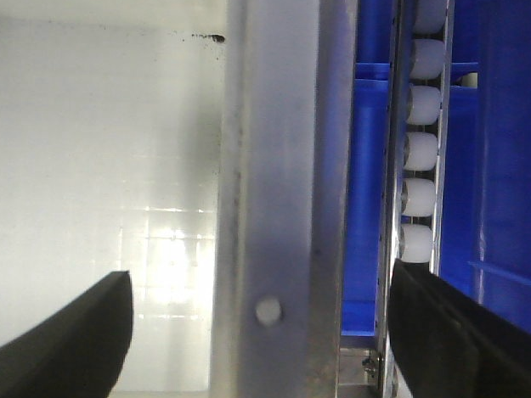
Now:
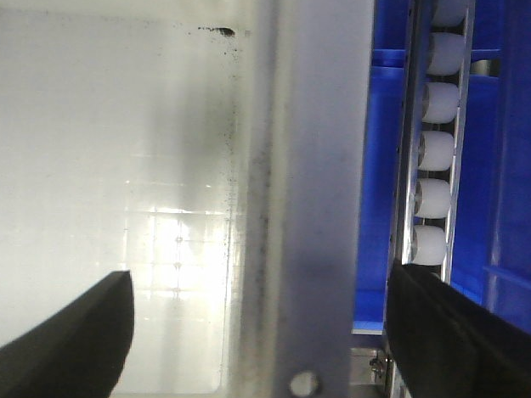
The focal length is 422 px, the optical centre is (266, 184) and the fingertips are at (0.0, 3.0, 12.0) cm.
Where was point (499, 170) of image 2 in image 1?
[481, 168]
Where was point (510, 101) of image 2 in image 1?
[488, 101]
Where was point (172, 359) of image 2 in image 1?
[167, 357]
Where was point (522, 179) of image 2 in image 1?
[505, 178]
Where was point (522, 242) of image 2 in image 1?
[508, 238]
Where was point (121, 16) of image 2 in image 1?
[119, 25]
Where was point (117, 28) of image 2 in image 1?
[115, 36]
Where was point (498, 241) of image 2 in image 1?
[483, 237]
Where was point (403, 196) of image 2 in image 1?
[390, 196]
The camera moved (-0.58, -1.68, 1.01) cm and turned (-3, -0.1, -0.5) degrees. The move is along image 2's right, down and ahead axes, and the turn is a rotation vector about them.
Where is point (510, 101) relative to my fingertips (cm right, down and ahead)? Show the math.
Match in image 1: (488, 101)
Lens distortion: small
Without the rotation = (488, 101) rotated by (3, 0.1, 0.5) degrees = (492, 80)
Parallax in y = 80 - 101 = -21 px
Pixels from centre = 80 - 184 = -104 px
Depth = (focal length * move down - pixels from centre * move ahead) / parallax = (422 * (-1.68) - (-104) * 1.01) / (-21) = (-708.96 - (-105.04)) / (-21) = -603.92 / (-21) = 28.8 cm
Right of the camera: about 16.4 cm
Down from the camera: about -5.6 cm
Offset = (right, down, depth) - fingertips = (16.4, -5.6, 28.8) - (0.0, 3.0, 12.0) = (16.4, -8.6, 16.8) cm
Would the fingertips close on that exact spot? no
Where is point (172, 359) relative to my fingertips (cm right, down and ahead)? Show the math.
Match in image 1: (167, 357)
Lens distortion: small
Without the rotation = (167, 357) rotated by (3, 0.1, 0.5) degrees = (168, 331)
Parallax in y = 331 - 359 = -28 px
Pixels from centre = 331 - 184 = 147 px
Depth = (focal length * move down - pixels from centre * move ahead) / parallax = (422 * (-1.68) - 147 * 1.01) / (-28) = (-708.96 - 148.47) / (-28) = -857.43 / (-28) = 30.6 cm
Right of the camera = (x - centre x) * depth / focal length = (172 - 266) * 30.6 / 422 = -6.8 cm
Down from the camera = (y - centre y) * depth / focal length = (359 - 184) * 30.6 / 422 = 12.7 cm
Offset = (right, down, depth) - fingertips = (-6.8, 12.7, 30.6) - (0.0, 3.0, 12.0) = (-6.8, 9.7, 18.6) cm
Would the fingertips close on that exact spot? no
